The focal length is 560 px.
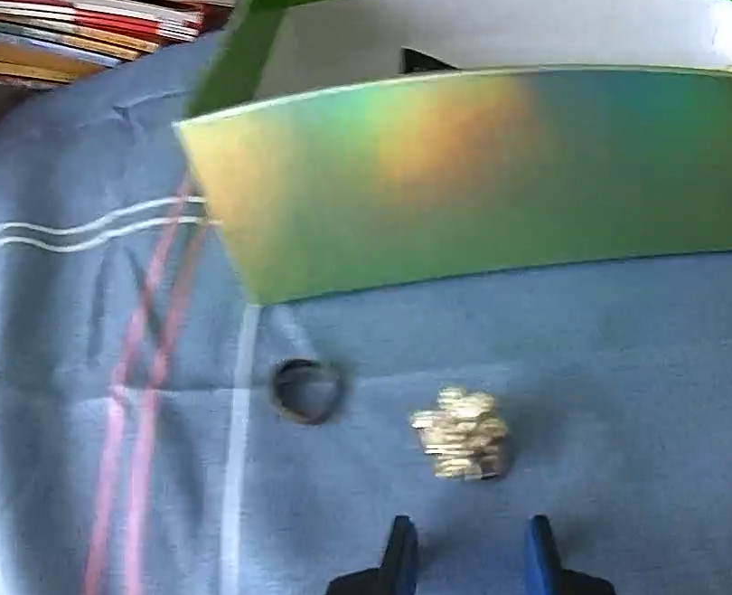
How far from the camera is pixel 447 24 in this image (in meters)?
0.296

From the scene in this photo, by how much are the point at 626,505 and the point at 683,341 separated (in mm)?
58

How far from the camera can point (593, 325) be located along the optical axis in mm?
158

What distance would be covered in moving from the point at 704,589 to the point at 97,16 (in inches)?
18.98

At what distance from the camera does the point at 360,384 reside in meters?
0.158

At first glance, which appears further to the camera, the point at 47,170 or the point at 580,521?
the point at 47,170

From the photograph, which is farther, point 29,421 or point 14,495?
point 29,421

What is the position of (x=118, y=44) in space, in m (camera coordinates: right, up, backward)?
(-0.196, 0.199, -0.369)

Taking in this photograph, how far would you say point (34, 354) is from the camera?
193 millimetres

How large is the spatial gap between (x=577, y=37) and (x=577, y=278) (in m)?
0.207

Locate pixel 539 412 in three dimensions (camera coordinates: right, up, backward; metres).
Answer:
(0.046, -0.030, -0.142)

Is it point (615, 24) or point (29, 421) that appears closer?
point (29, 421)

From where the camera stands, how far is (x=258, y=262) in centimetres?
16.8

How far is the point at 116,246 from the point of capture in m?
0.227

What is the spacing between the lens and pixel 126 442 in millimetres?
159

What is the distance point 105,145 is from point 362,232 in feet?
0.730

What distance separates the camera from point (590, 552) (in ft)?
0.373

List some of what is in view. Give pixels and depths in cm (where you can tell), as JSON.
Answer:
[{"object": "green box", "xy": [557, 177], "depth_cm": 14.7}, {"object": "blue cloth", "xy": [647, 358], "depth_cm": 14.7}, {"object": "dark ring", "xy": [305, 391]}]
